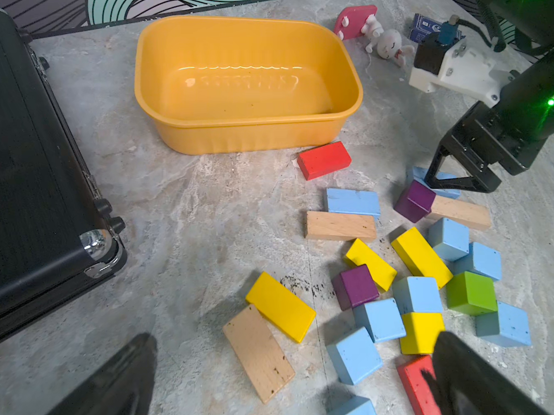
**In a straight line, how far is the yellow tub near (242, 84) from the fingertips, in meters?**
0.347 m

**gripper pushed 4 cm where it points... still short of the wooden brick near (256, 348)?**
yep

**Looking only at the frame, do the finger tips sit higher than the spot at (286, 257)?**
nope

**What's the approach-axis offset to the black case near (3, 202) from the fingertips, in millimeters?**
112 mm

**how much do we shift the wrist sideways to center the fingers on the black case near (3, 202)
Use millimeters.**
left: 211 mm

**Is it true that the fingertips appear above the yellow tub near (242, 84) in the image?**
nope

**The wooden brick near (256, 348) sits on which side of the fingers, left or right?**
left

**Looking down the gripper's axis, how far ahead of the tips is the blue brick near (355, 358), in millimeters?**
77 mm

